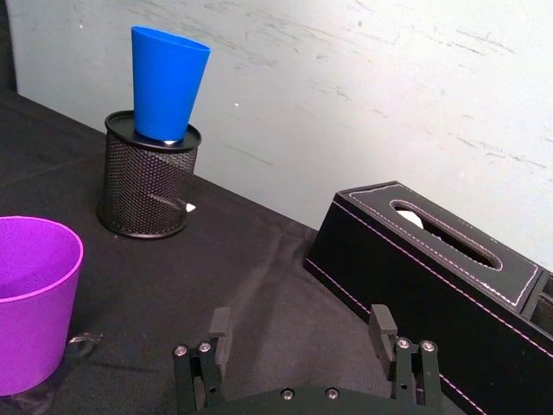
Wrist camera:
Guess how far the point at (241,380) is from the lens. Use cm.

Approximately 23.4 centimeters.

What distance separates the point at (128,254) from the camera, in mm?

Roughly 303 millimeters from the viewpoint.

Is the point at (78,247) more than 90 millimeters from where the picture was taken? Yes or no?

Yes.

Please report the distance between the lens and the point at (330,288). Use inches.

The depth is 13.6 inches.

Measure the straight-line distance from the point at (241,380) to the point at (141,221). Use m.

They're about 0.170 meters apart.

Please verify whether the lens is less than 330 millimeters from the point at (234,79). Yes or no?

No.

